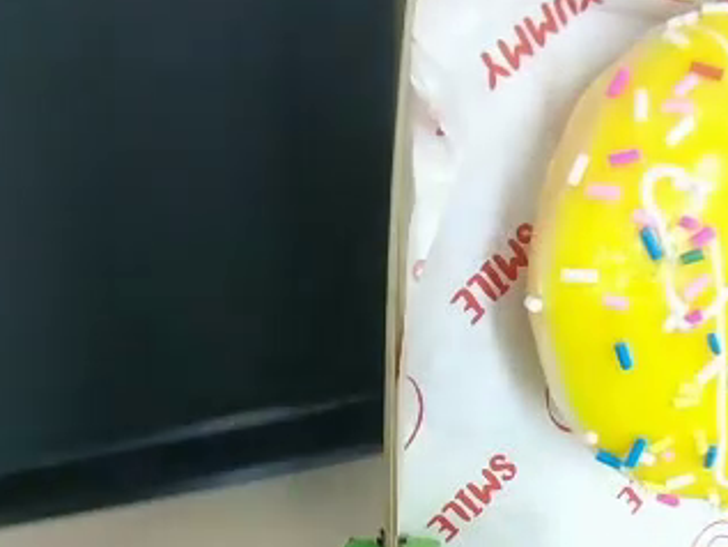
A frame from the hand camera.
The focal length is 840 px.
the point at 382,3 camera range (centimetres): 22
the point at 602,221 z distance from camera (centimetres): 14
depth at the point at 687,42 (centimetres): 14
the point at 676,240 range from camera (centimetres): 14
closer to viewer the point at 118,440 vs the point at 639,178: point at 639,178
